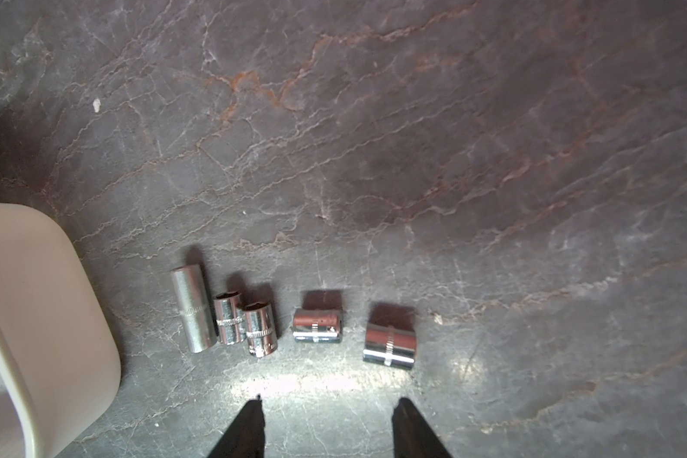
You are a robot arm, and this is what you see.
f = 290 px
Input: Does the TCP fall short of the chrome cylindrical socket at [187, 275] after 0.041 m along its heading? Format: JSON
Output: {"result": true}
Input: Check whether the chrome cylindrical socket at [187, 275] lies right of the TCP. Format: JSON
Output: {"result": false}
